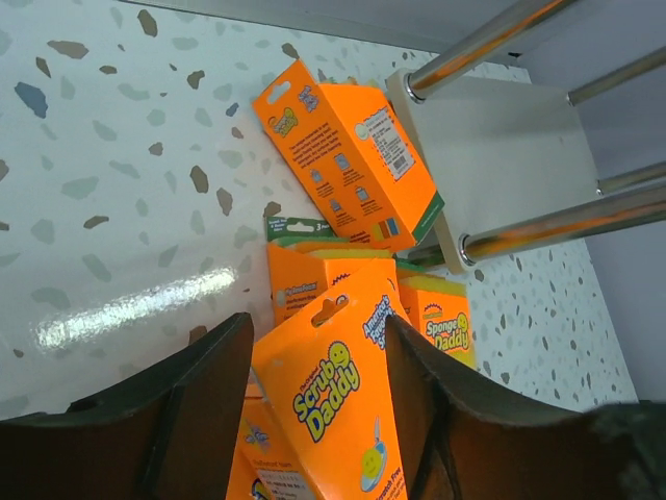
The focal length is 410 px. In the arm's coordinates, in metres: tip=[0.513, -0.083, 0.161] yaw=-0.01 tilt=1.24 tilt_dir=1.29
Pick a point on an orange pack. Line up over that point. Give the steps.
Orange pack: at (338, 134)
Spot straight below the gripper: (284, 327)
Offset right in the image ≈ 0.072 m
Offset up in the image ≈ 0.150 m
Image right, in the arm's axes = (cos(yaw), sin(yaw)) = (cos(-0.01), sin(-0.01)) = (1.000, -0.010)
Image up, in the arm's axes = (-sin(yaw), cos(yaw)) = (0.010, 1.000)
Move = offset right × image right + offset up × image up = 0.072 × (1.000, -0.010) + 0.150 × (0.010, 1.000) = (0.073, 0.149) m
Target = tip + move = (0.513, -0.083) + (0.073, 0.149) = (0.586, 0.066) m
Length of the move = √(0.073² + 0.149²) = 0.166 m
Lined up before moving (within 0.02 m)? 0.166 ≥ 0.02, so no
